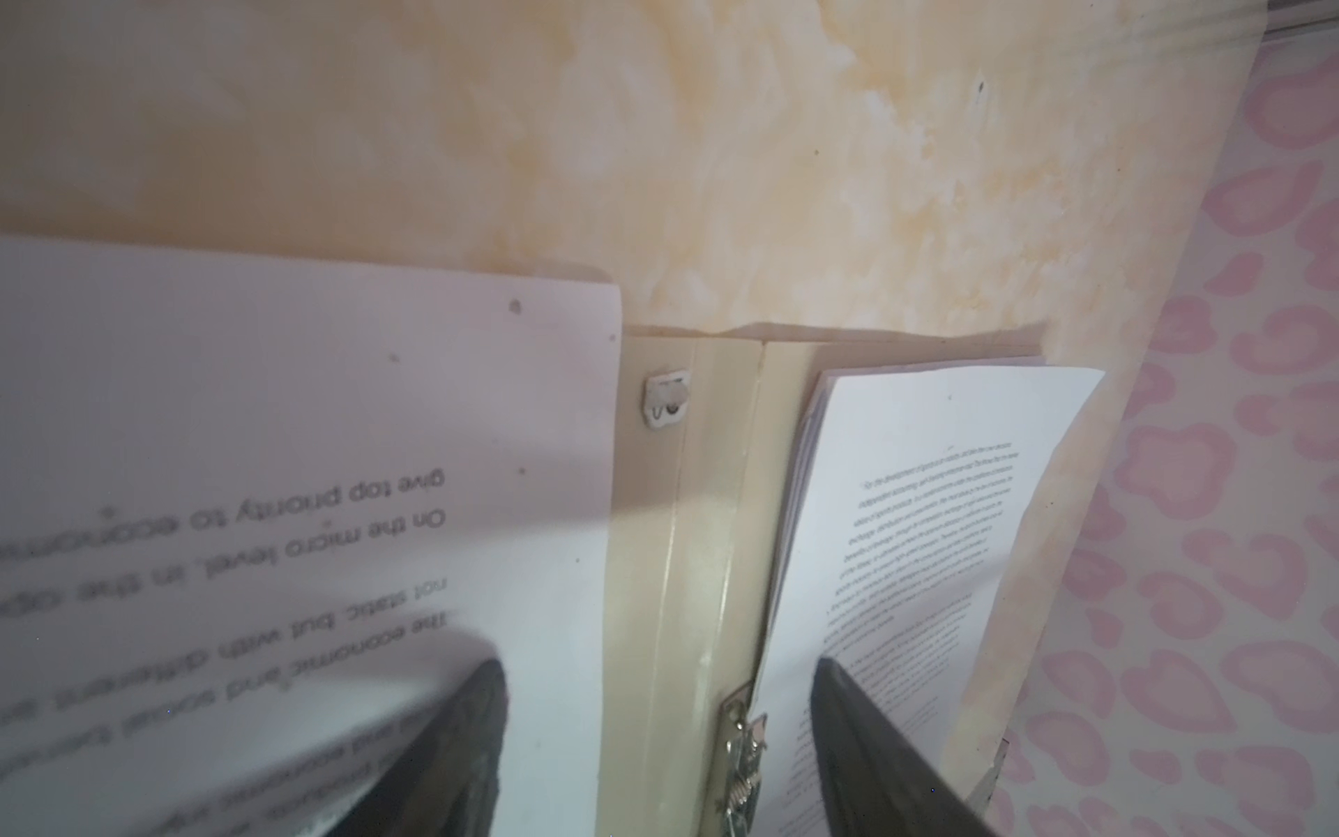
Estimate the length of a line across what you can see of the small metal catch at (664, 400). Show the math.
Physical span ≈ 1.0 cm
Edge pixels: (663, 427), (667, 372)
Apparent span = √((667 - 663)² + (427 - 372)²) = 55 px
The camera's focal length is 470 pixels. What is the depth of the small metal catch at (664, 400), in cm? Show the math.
Depth = focal length × physical span / apparent span = 470 × 1.0 / 55 = 8.5 cm
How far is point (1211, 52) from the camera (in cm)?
24.9
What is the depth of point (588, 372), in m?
0.081
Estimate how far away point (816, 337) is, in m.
0.119
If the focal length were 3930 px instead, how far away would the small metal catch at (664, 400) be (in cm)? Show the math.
Depth = focal length × physical span / apparent span = 3930 × 1.0 / 55 = 71.5 cm
